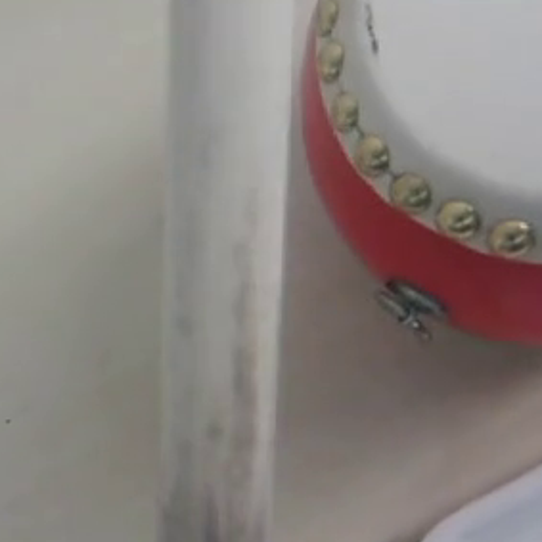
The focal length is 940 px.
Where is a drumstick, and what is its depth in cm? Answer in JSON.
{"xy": [228, 73], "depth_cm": 10.9}
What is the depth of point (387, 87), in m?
0.227
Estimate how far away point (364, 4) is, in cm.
23.3
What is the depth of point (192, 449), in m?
0.113
